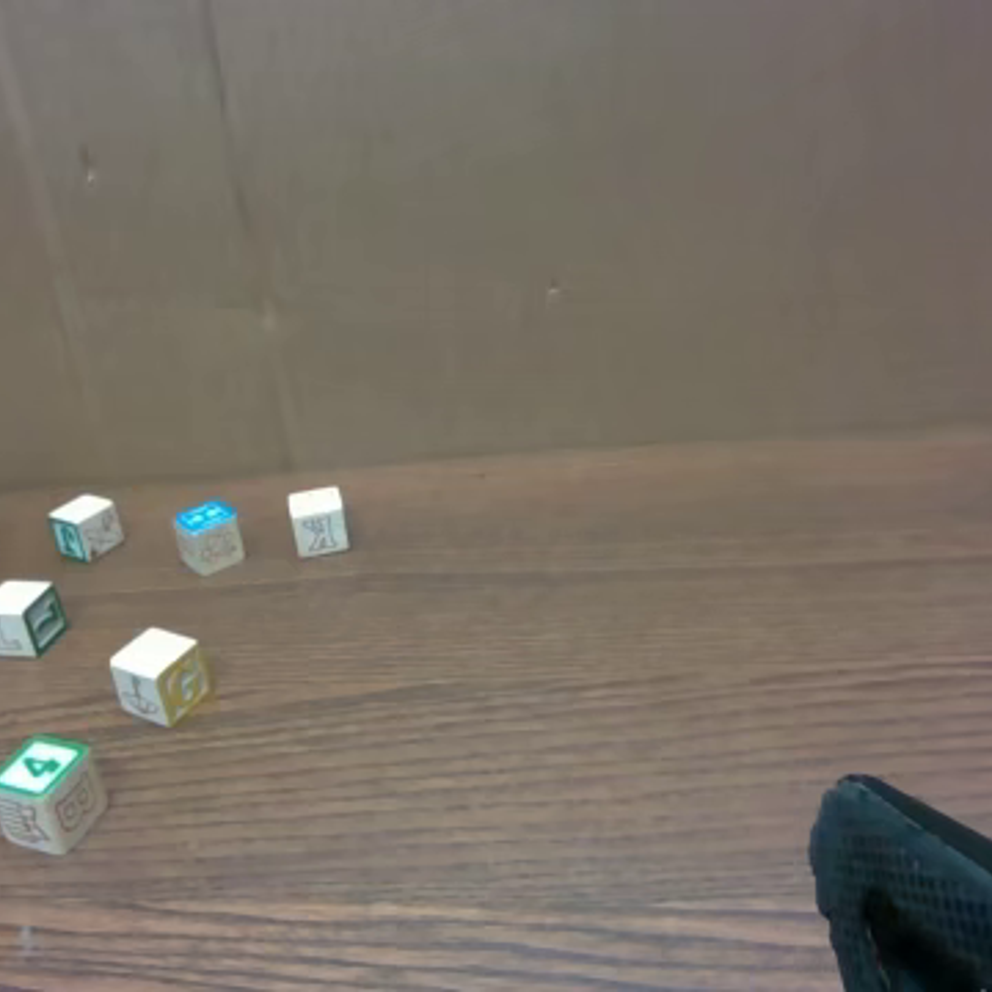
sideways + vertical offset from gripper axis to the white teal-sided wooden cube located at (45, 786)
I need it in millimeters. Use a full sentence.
It's 130 millimeters to the left and 168 millimeters down in the gripper's frame.
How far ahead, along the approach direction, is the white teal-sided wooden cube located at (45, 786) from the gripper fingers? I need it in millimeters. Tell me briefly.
Around 186 millimeters forward.
